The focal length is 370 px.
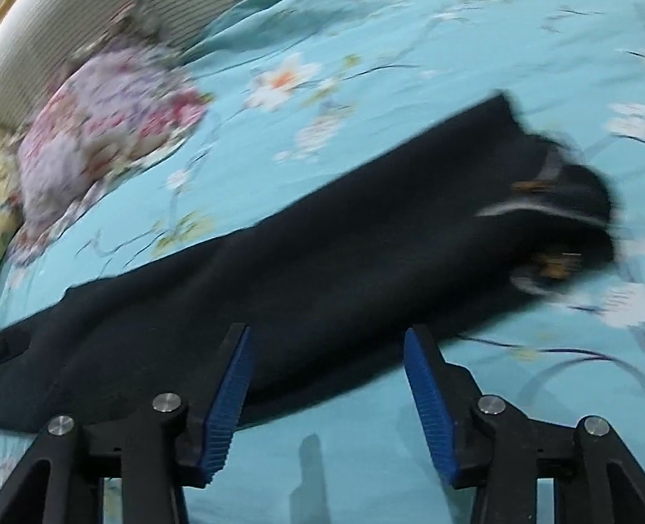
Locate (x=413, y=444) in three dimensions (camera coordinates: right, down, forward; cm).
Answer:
(3.7, 7.5, 13.7)

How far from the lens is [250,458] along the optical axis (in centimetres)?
17.4

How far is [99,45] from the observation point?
0.460 m

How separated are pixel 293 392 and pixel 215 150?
0.308 meters

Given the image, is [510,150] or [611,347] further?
[510,150]

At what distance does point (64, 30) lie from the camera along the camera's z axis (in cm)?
43.1

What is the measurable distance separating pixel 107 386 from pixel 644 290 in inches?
12.83

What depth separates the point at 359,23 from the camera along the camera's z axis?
0.415 meters

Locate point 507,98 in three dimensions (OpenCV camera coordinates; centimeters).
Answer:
(10.4, -9.0, 17.7)

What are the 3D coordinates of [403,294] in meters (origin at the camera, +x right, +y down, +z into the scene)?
(0.033, 0.014, 0.153)

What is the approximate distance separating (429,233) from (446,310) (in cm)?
3.7

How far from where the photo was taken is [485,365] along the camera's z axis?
0.452ft

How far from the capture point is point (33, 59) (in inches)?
17.90

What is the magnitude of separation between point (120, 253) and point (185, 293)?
0.584 ft

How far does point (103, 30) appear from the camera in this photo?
1.483 feet

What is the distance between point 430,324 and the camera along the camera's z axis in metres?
0.153

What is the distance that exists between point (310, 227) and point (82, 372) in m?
0.222

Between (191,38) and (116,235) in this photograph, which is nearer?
(116,235)

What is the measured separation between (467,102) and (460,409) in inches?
9.02

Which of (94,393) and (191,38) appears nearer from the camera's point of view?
(94,393)

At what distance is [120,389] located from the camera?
227 mm

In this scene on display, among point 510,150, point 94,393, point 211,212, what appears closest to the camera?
point 510,150

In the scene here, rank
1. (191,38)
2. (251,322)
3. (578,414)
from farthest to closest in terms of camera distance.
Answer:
1. (191,38)
2. (251,322)
3. (578,414)
